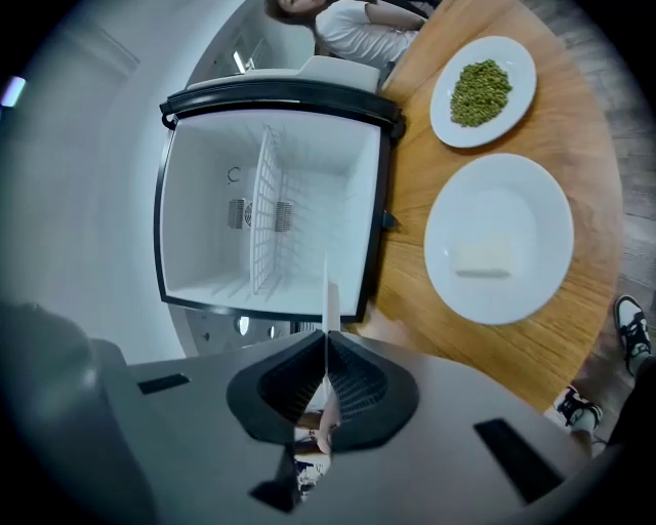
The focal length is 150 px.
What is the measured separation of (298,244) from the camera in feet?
1.524

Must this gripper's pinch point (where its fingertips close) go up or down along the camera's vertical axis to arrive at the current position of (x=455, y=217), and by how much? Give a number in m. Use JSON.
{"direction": "up", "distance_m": 0.097}

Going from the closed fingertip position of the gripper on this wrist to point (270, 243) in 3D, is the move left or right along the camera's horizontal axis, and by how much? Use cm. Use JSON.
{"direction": "left", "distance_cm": 16.1}

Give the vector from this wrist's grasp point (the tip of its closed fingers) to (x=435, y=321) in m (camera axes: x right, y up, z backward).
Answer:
(0.136, -0.023, -0.052)

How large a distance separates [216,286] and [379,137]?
46.4 centimetres

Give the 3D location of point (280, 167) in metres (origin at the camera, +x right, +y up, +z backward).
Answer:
(-0.141, 0.267, -0.407)

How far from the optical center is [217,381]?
44 millimetres

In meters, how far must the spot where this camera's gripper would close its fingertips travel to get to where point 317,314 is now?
0.194

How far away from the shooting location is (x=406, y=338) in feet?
0.672

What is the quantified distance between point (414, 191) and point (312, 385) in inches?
10.84

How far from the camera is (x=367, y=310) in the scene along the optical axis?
0.354m

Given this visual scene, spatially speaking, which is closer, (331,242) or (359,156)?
(359,156)

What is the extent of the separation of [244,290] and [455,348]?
383 millimetres

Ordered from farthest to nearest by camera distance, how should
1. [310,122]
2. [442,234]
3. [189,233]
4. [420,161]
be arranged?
[189,233], [310,122], [420,161], [442,234]

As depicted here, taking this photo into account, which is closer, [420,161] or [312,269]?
[420,161]

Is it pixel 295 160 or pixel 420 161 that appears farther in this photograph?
pixel 295 160

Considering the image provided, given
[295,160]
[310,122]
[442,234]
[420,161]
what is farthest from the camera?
[295,160]

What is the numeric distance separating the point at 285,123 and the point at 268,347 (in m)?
0.350

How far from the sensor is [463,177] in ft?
0.392

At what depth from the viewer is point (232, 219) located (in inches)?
16.60

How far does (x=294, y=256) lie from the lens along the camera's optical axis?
470 millimetres

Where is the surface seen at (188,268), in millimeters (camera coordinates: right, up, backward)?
(-338, -23, -299)

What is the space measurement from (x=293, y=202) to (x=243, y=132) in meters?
0.227

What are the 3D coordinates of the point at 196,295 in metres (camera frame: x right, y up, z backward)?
(-0.275, -0.078, -0.261)

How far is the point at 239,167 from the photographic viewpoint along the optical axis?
392 millimetres

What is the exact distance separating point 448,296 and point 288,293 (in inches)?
11.90

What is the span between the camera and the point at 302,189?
1.425ft
